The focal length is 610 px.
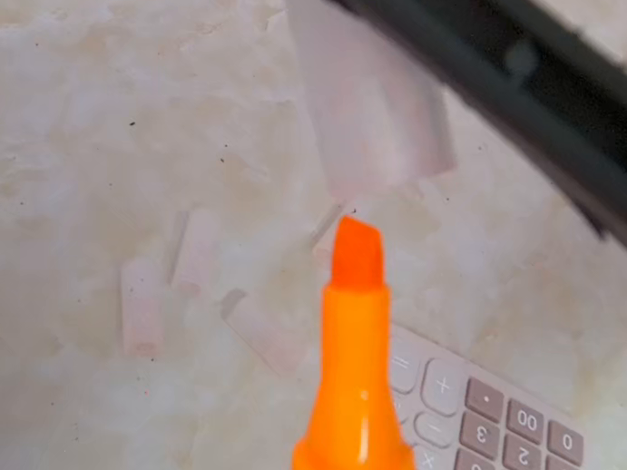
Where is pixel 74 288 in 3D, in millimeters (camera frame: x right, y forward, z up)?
(-100, 262, -21)

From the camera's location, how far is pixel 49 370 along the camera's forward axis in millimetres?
245

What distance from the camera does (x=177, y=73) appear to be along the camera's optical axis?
32.9 centimetres

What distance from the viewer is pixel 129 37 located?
1.080 ft

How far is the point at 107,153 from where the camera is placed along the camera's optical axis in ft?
0.97

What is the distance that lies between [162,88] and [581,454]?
0.865ft

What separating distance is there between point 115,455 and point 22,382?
1.75 inches

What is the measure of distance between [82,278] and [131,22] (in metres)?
0.14

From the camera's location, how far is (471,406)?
0.27 metres

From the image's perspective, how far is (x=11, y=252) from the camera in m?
0.26

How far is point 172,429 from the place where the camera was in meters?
0.25

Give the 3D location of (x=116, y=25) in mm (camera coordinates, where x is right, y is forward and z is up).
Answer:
(-104, 331, 104)

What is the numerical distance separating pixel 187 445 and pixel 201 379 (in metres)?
0.03

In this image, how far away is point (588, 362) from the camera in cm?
31.8

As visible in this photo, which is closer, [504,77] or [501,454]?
[504,77]

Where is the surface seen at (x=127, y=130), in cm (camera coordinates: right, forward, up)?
(-9.0, 30.4, 4.8)

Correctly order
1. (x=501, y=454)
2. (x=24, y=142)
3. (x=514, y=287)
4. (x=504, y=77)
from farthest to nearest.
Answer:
(x=514, y=287) > (x=24, y=142) > (x=501, y=454) > (x=504, y=77)

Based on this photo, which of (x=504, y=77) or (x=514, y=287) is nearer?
(x=504, y=77)

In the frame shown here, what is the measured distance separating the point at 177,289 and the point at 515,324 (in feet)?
0.57

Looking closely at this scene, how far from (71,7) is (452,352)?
25.6 centimetres

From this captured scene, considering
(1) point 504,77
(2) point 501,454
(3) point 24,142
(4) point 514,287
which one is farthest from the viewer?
(4) point 514,287

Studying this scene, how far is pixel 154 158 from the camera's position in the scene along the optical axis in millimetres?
301
